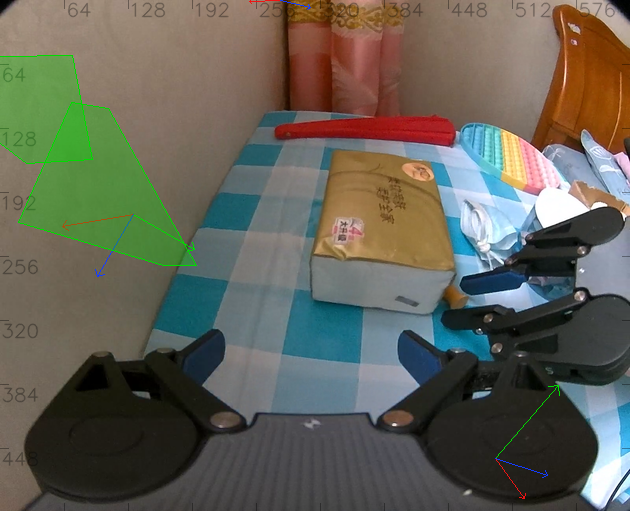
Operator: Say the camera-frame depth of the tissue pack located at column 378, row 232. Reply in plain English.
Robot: About 19.2 centimeters from the camera.
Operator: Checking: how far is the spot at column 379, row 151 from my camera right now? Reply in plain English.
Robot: Close to 37.6 centimeters.
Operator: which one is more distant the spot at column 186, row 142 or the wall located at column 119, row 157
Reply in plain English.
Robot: I'd go with the spot at column 186, row 142.
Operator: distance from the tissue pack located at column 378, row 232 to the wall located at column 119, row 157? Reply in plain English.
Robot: Around 18.1 centimeters, point to point.
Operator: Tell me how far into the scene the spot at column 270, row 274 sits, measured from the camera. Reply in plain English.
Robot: I'd estimate 24.7 centimeters.
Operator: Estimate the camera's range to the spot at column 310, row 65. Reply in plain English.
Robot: Around 50.2 centimeters.
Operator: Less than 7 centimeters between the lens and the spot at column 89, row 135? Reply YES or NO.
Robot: NO
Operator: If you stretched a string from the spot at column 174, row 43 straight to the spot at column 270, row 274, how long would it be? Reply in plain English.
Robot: It's about 21.9 centimeters.
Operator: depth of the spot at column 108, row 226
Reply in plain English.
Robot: Roughly 15.6 centimeters.
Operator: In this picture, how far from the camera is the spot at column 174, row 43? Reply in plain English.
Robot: About 17.0 centimeters.
